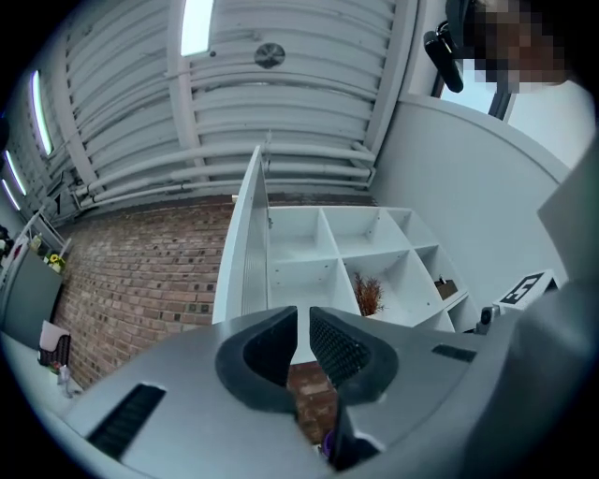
<question>Check whether the distance from the camera to the spot at (407, 175) exceeds 51 cm. Answer in JSON.</question>
<answer>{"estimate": true}</answer>
<question>How long would a straight line from the spot at (217, 268) to the spot at (346, 196) be? Report lengths in cm. Answer in JSON.</question>
<answer>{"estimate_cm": 136.8}</answer>
<question>Camera-to-spot at (217, 268) range? Report lengths in cm. Answer in JSON.</question>
<answer>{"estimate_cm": 75.8}</answer>
